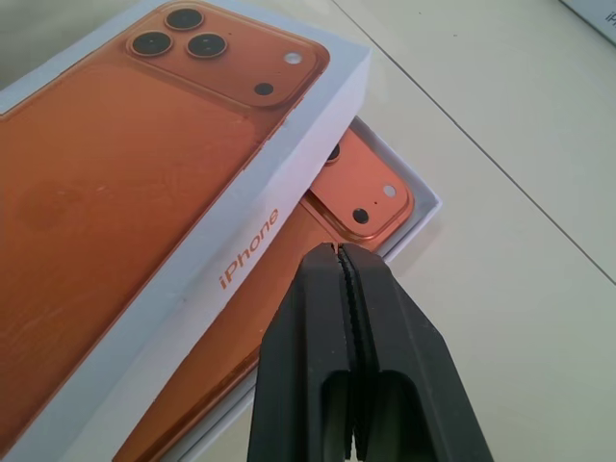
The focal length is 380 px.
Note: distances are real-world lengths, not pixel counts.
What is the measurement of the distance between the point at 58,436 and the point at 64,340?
0.021 m

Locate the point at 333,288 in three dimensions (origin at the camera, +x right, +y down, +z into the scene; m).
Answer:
(0.006, 0.011, 0.072)

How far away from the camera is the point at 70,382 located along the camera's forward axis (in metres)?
0.084

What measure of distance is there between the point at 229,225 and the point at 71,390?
5.3 centimetres

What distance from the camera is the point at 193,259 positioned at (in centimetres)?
10.1

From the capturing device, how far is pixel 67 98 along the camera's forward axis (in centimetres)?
12.8

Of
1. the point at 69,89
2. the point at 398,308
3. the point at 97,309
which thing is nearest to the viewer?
the point at 398,308

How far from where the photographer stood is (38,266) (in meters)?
0.097

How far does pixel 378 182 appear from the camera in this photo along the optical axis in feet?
0.568

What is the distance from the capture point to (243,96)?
135mm

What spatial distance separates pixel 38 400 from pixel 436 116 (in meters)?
0.240

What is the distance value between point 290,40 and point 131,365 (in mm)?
132

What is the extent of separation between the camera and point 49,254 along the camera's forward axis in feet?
0.325

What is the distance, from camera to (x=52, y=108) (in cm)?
12.5

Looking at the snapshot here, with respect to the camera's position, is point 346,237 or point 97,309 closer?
point 97,309

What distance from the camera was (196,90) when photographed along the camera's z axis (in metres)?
0.135

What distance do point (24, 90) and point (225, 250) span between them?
0.093 metres

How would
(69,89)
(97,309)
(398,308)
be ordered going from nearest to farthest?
(398,308) → (97,309) → (69,89)

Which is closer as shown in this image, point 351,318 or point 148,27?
point 351,318

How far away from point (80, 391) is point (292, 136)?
0.092 m

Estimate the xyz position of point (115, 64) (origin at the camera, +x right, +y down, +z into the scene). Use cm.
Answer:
(-6.9, -6.2, 13.8)

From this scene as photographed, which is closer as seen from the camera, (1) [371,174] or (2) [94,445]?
(2) [94,445]

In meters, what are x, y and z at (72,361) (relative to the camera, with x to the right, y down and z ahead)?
(-0.053, 0.030, 0.086)
